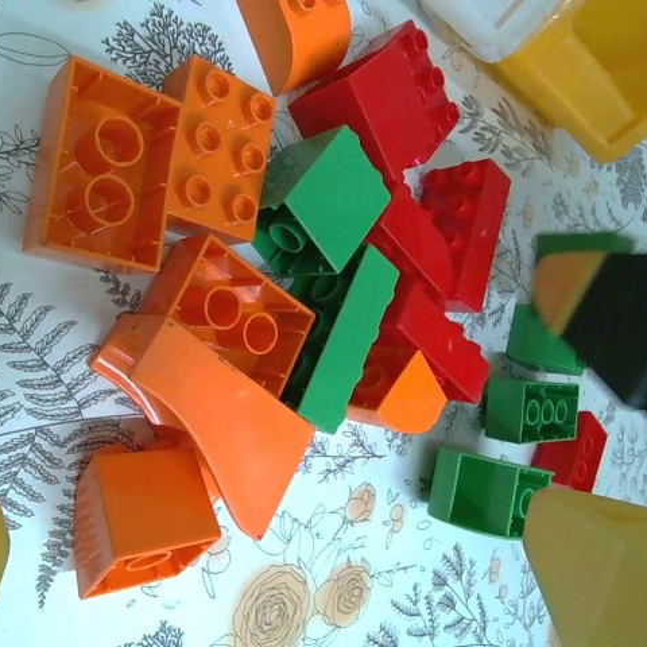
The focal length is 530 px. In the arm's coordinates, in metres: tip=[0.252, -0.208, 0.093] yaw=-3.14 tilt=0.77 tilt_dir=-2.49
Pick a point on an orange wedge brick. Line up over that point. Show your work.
Orange wedge brick: pixel (224, 418)
Where the gripper would land: (117, 446)
Gap right in the picture ~ 0.023 m
Gap up in the picture ~ 0.007 m
Picture right, in the arm's axes = (cos(yaw), sin(yaw)) = (cos(-3.14), sin(-3.14)) = (-1.000, -0.002)
Picture up, in the arm's axes = (-sin(yaw), cos(yaw)) = (0.002, -1.000)
Move = gap right * picture right + gap up * picture up = 0.023 * (-1.000, -0.002) + 0.007 * (0.002, -1.000) = (-0.023, -0.007) m
Goal = tip + move = (0.252, -0.208) + (-0.023, -0.007) = (0.229, -0.215) m
Distance to move = sqrt((-0.023)**2 + (-0.007)**2) = 0.024 m
Lined up before the move (within 0.02 m)? 0.024 >= 0.02, so no
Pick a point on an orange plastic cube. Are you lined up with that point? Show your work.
Orange plastic cube: pixel (143, 519)
Where the gripper would land: (117, 446)
Gap right in the picture ~ 0.002 m
Gap up in the picture ~ -0.018 m
Picture right, in the arm's axes = (cos(yaw), sin(yaw)) = (cos(-3.14), sin(-3.14)) = (-1.000, -0.002)
Picture up, in the arm's axes = (-sin(yaw), cos(yaw)) = (0.002, -1.000)
Move = gap right * picture right + gap up * picture up = 0.002 * (-1.000, -0.002) + (-0.018) * (0.002, -1.000) = (-0.002, 0.018) m
Goal = tip + move = (0.252, -0.208) + (-0.002, 0.018) = (0.250, -0.190) m
Distance to move = sqrt((-0.002)**2 + 0.018**2) = 0.018 m
Lined up (within 0.02 m)? 0.018 < 0.02, so yes
